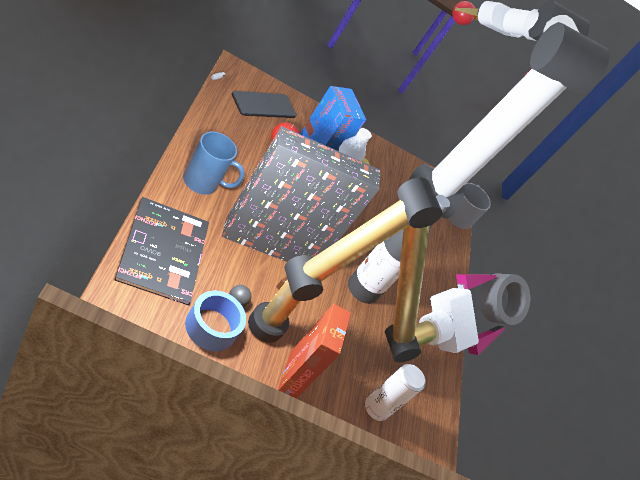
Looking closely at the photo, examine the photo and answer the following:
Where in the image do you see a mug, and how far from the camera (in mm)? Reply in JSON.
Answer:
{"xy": [211, 168], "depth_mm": 1448}

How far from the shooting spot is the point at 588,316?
2972mm

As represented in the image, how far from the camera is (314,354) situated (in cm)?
120.5

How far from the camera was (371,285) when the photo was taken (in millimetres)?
1492

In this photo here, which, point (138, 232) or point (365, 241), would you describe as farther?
point (138, 232)

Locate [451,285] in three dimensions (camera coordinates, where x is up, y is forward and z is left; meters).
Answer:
(-0.106, 1.698, -0.305)

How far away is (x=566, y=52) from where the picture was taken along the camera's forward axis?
120.7 centimetres

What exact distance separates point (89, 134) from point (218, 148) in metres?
0.973

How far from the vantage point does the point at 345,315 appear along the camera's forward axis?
1.244 meters

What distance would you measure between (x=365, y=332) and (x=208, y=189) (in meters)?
0.433

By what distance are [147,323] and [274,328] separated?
0.228 meters

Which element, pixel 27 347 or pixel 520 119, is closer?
pixel 27 347

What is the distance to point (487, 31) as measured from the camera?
4180 mm

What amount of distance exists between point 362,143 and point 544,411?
4.567ft

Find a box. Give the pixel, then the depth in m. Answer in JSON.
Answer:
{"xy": [315, 351], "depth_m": 1.199}

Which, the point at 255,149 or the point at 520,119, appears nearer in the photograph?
the point at 520,119

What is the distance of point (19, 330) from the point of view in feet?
5.970

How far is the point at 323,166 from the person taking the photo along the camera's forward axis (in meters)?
1.303

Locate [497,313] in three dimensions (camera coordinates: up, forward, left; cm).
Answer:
(-15.3, 152.7, -37.0)
